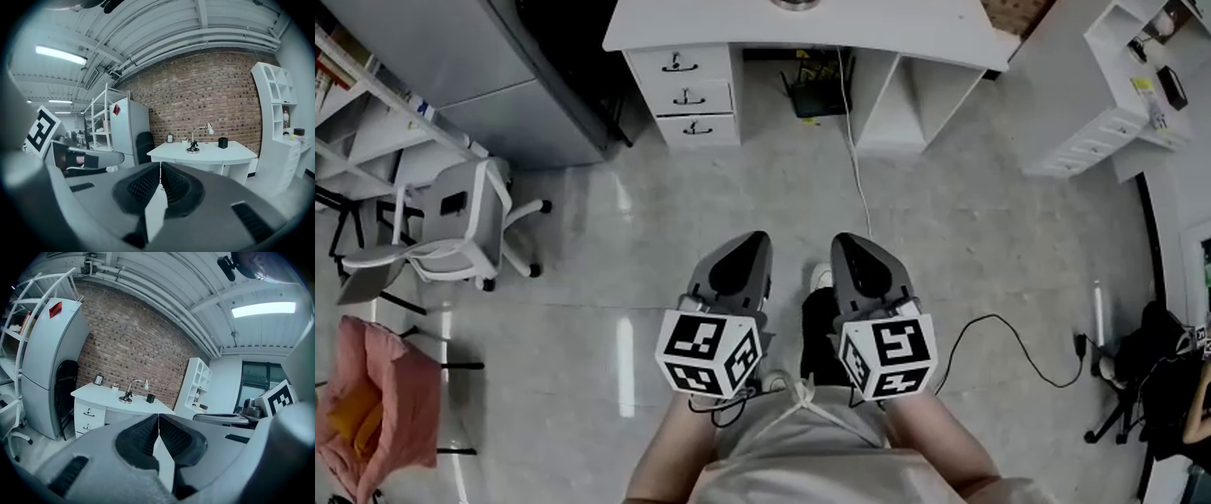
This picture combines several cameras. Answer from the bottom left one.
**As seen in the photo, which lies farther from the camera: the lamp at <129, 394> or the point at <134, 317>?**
the point at <134, 317>

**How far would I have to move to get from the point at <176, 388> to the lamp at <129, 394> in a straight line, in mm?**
1228 millimeters

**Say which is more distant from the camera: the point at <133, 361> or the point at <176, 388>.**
the point at <176, 388>

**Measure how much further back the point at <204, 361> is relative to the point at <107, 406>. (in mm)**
1716 millimeters

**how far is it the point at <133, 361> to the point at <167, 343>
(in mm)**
791 millimeters

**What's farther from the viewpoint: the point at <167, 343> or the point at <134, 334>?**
the point at <167, 343>

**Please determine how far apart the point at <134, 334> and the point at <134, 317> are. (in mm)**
346 millimeters

